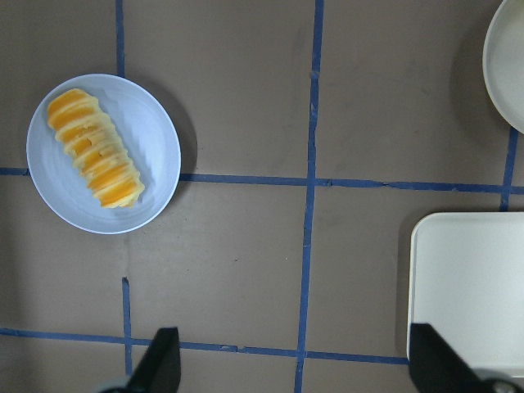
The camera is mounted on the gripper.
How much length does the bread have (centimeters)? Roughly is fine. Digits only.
16

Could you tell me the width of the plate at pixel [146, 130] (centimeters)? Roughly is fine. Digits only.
20

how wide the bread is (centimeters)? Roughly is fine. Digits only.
6

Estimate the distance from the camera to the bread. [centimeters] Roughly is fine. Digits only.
45

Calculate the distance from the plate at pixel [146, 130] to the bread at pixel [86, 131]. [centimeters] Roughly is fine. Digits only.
7

